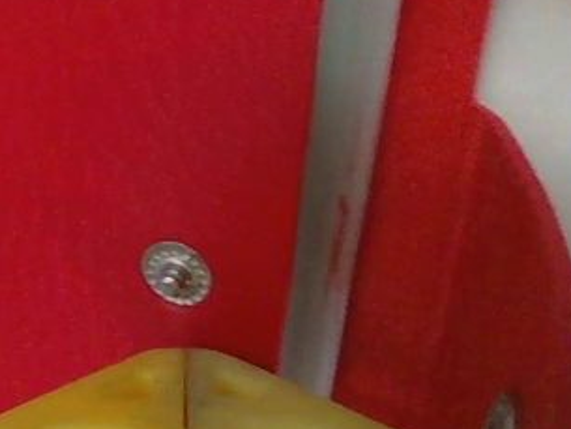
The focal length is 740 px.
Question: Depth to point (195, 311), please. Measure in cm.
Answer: Maybe 9.6 centimeters.

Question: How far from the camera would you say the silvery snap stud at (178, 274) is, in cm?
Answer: 9.4 centimeters from the camera.

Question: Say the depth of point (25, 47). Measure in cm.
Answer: It's about 9.0 centimeters away.

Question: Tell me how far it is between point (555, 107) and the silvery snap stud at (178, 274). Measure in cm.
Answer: Just about 5.0 centimeters.

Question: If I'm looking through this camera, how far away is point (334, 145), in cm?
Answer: Close to 9.0 centimeters.

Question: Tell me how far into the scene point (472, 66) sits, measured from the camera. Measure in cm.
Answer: Around 8.8 centimeters.

